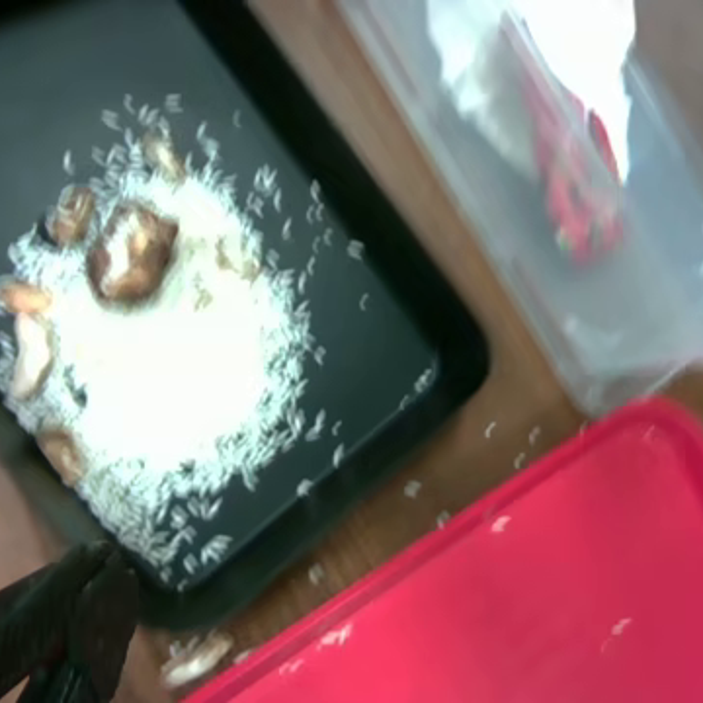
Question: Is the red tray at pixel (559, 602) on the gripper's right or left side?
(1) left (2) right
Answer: (2)

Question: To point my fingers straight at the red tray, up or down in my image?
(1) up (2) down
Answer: (2)

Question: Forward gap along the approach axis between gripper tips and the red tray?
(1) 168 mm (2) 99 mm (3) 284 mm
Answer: (1)

